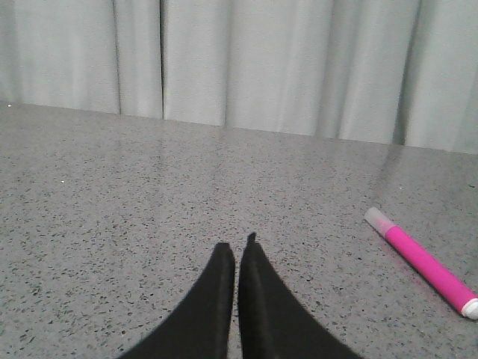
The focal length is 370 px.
Depth aside, aligning with the pink pen @ column 449, row 286 needs a move of 14.9 centimetres to the right and 9.9 centimetres down.
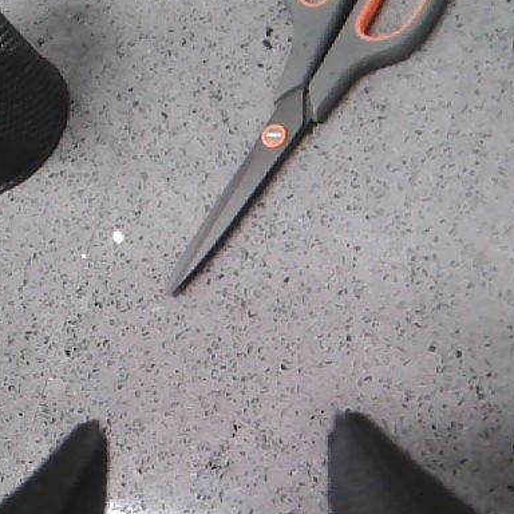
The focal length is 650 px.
Depth aside, aligning with the scissor handle @ column 358, row 54 needs a move of 5.8 centimetres to the right and 6.6 centimetres up.
